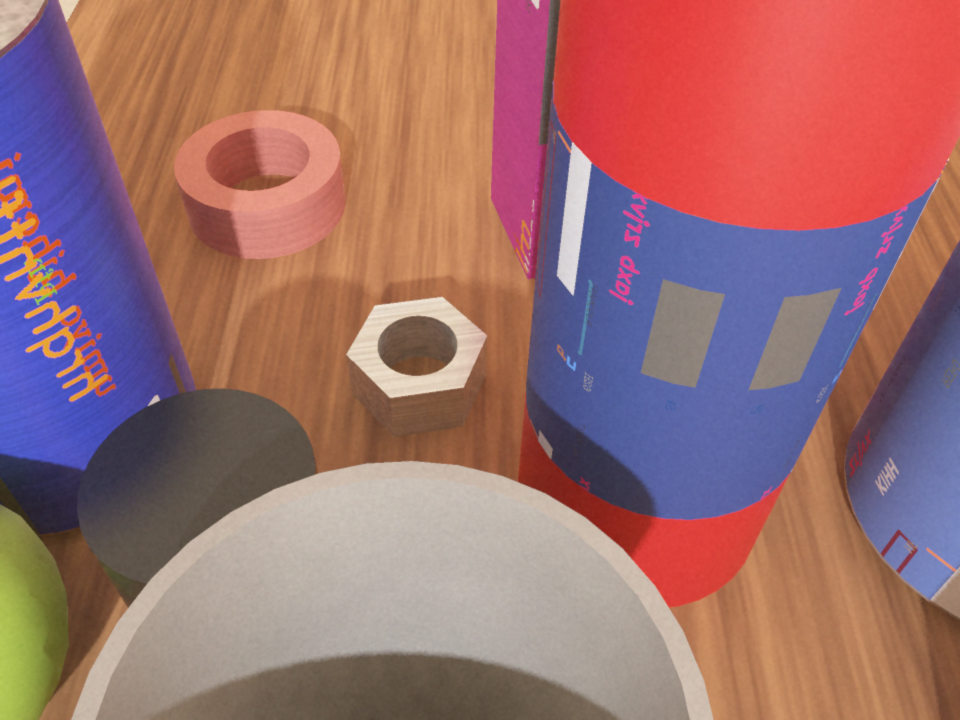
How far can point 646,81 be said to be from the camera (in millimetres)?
113

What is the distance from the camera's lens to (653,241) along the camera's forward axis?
12.9 centimetres

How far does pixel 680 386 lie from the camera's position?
14.8cm

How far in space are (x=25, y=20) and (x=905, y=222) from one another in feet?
0.454

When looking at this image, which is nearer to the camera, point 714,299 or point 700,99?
point 700,99

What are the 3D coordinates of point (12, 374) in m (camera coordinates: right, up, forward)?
(-0.090, -0.003, 0.174)

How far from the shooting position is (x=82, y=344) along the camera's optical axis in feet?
0.594

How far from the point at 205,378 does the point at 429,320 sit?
0.064 meters

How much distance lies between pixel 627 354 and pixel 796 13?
61 mm

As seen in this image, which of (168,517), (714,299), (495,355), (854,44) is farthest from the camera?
(495,355)

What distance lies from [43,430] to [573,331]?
0.369 feet

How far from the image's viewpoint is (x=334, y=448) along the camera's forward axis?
23.6cm

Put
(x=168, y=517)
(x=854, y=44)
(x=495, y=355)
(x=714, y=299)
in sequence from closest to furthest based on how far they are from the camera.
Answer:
(x=854, y=44) → (x=714, y=299) → (x=168, y=517) → (x=495, y=355)

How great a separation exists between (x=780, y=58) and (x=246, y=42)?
30.2 centimetres

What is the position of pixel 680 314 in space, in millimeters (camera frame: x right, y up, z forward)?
(30, 7, 136)

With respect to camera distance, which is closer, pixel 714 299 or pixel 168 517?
pixel 714 299

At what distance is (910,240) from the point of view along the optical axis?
0.292 meters

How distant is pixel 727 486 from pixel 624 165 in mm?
73

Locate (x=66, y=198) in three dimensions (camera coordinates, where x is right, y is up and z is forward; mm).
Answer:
(-74, 29, 163)

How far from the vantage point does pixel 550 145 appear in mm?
144

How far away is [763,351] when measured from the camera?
14.0 centimetres

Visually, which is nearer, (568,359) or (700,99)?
(700,99)

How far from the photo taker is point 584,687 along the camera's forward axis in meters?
0.147
